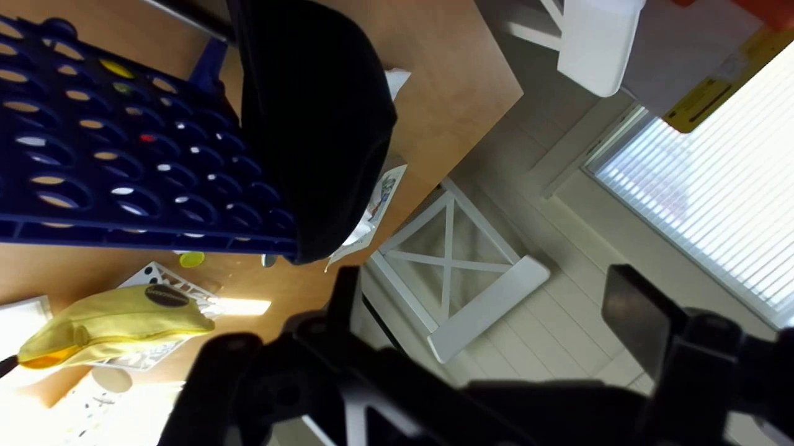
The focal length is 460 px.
- Which of the two, the yellow label or the yellow banana-shaped pouch, is further from the camera?
- the yellow label
- Any idea how wide the yellow banana-shaped pouch is?
- 8.5 cm
